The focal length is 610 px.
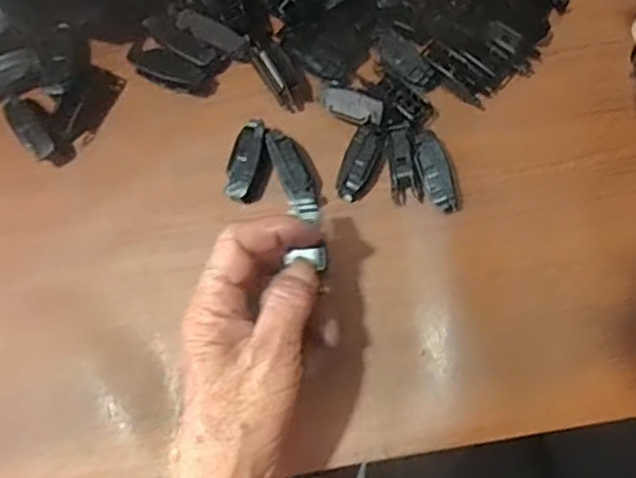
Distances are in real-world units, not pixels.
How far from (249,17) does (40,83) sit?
13.1 cm

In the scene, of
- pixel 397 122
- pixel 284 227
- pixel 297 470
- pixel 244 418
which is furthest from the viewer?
pixel 397 122

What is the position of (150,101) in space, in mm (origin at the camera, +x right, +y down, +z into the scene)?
(-101, -85, 400)

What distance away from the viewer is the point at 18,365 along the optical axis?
374mm

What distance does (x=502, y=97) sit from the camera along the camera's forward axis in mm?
378

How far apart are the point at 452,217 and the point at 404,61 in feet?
0.335

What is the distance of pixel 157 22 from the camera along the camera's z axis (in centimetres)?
39.7

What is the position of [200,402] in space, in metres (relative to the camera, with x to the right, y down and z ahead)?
(-0.047, 0.068, 0.267)

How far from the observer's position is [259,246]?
29.0 cm

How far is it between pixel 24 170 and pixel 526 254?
30.7 centimetres

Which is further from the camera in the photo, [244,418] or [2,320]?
[2,320]

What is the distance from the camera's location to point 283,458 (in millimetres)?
332

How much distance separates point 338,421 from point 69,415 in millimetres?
148

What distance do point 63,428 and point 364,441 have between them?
16.5 centimetres

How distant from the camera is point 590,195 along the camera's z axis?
0.363 m

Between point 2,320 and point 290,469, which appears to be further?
point 2,320

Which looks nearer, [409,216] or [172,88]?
[409,216]

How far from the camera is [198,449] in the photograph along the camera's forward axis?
261 millimetres

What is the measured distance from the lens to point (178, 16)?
38.4 cm

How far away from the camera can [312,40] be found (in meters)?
0.377

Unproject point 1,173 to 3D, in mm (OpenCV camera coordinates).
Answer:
(-187, -40, 403)

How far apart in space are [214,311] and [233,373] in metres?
0.031

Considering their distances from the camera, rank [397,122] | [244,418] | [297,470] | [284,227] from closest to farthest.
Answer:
[244,418] < [284,227] < [297,470] < [397,122]
